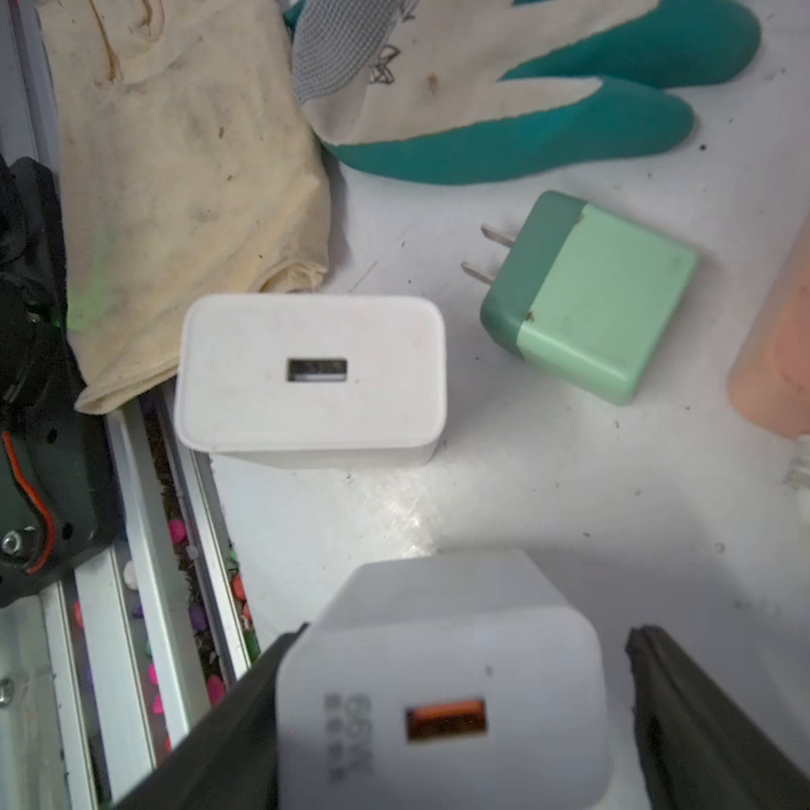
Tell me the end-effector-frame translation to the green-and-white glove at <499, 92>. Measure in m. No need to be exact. right 0.01, then up 0.10, then forward 0.10
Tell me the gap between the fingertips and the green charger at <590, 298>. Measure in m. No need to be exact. 0.08
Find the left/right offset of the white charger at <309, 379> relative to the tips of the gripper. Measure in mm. left 33
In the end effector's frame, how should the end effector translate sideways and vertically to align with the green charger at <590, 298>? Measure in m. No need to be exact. right 0.03, then up 0.06
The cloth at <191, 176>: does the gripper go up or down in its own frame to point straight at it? up
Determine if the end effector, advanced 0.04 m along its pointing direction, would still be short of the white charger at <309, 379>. no
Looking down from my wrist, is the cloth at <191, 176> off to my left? yes
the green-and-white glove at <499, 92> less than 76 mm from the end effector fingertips no
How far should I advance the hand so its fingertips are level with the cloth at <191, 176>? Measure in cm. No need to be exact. 15
